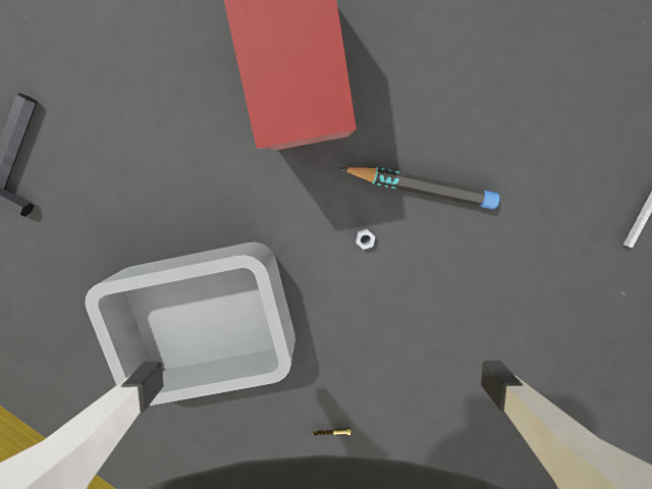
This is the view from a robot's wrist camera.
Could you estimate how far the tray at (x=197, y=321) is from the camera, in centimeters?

Around 22.0 centimeters.

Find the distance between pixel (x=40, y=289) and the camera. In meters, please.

Around 0.219 meters.

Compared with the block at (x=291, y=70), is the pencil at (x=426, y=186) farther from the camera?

Yes.

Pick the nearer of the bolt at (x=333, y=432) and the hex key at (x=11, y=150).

The hex key.

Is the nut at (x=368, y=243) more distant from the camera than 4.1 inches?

Yes.

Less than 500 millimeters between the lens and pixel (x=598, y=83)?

Yes.

